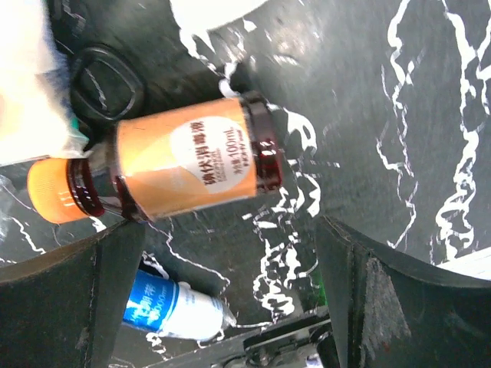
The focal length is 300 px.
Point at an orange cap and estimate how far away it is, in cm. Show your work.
Pixel: (50, 193)
Opposite edges: (42, 160), (65, 221)
Size in the image = √((65 − 42)² + (221 − 160)²) = 65 px
Physical size ≈ 2.6 cm
Depth = focal length × physical size ÷ size in the image = 300 × 2.6 ÷ 65 = 12.0 cm
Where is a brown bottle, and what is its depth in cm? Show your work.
Pixel: (203, 155)
Opposite edges: (30, 194), (275, 140)
Size in the image = √((275 − 30)² + (194 − 140)²) = 251 px
Physical size ≈ 9.8 cm
Depth = focal length × physical size ÷ size in the image = 300 × 9.8 ÷ 251 = 11.7 cm
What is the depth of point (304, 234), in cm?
21.3
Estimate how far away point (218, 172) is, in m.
0.11
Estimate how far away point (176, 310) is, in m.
0.20
